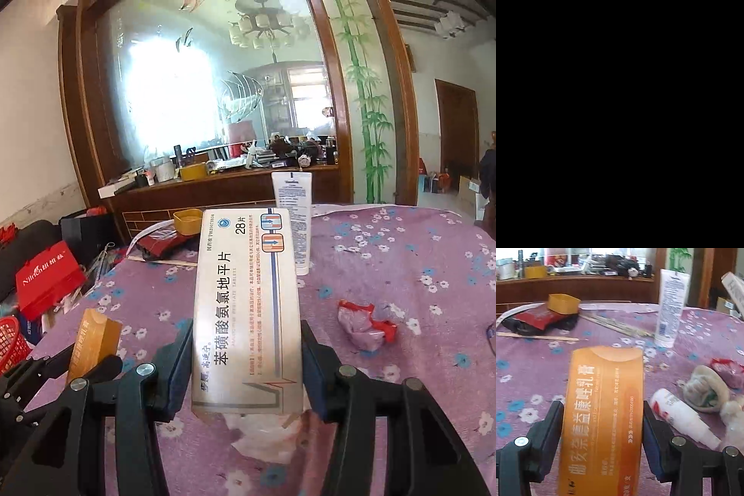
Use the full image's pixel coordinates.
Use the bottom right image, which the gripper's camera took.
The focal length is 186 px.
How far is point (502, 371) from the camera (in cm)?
28.0
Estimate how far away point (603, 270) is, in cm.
77.7
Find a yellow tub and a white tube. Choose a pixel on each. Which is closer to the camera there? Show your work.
Yellow tub: at (562, 304), depth ~ 40.2 cm
White tube: at (671, 307), depth ~ 34.2 cm
Compare the depths: 34.2 < 40.2
Closer: white tube
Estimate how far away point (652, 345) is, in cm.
37.7
